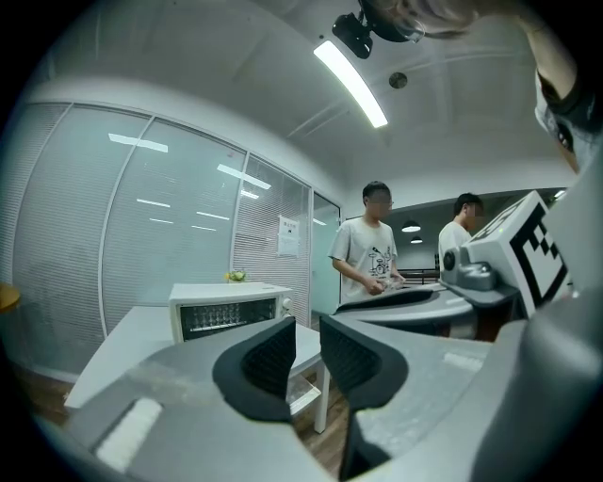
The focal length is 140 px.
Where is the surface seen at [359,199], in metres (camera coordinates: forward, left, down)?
(2.706, -1.110, -0.901)

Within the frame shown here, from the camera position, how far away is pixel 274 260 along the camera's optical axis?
157.4 centimetres

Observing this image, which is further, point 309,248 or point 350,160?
point 350,160

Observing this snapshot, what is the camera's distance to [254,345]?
0.062 metres

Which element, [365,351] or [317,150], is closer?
[365,351]

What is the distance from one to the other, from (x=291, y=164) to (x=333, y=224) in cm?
127.4

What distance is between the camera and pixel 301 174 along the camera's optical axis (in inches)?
79.91

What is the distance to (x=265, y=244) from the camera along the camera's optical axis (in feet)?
4.943

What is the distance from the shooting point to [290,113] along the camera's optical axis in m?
1.831

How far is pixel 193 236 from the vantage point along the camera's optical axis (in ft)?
3.319

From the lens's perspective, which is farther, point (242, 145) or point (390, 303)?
point (242, 145)

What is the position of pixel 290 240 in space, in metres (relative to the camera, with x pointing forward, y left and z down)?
(1.768, 0.174, -0.036)

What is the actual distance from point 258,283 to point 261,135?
74.52 inches

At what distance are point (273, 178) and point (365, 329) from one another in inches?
73.13

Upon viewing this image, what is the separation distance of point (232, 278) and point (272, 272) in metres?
0.567

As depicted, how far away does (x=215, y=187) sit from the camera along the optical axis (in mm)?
1161

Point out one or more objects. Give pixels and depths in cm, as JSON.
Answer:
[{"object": "oven", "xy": [232, 310], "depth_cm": 58.5}]

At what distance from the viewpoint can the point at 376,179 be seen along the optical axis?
2.481 meters
